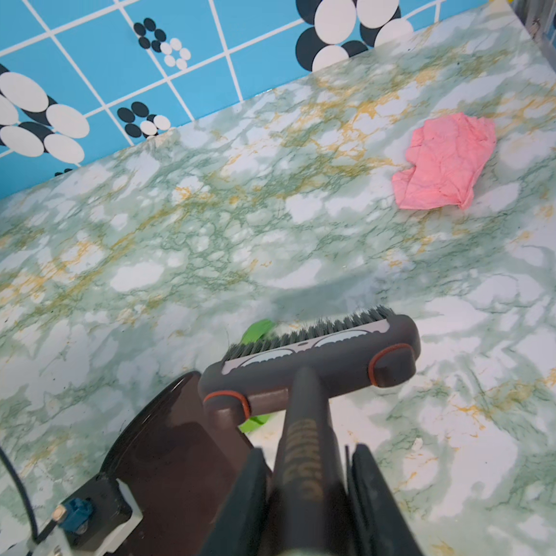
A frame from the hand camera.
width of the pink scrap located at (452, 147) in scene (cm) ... 7.8
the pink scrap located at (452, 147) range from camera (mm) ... 331
